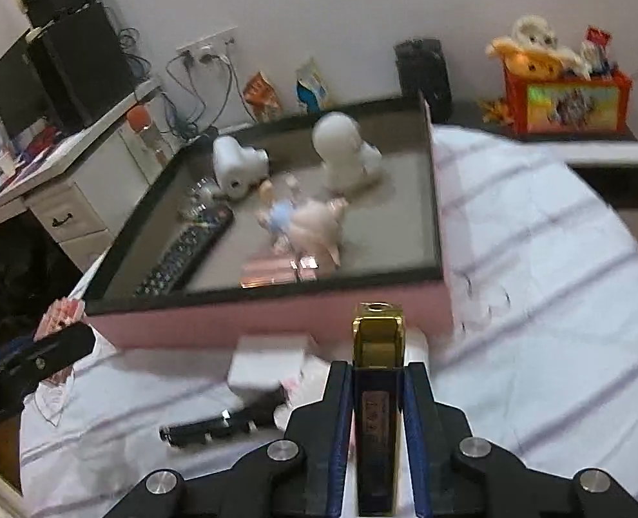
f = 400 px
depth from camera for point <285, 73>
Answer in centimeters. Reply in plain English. The image puts point <285, 73> at a depth of 116.8cm.
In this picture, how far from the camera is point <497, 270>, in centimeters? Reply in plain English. From where the picture was taken, point <497, 270> is about 24.5cm away.
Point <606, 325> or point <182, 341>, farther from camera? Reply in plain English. Between point <182, 341> and point <606, 325>, the one that lies farther from the camera is point <182, 341>.
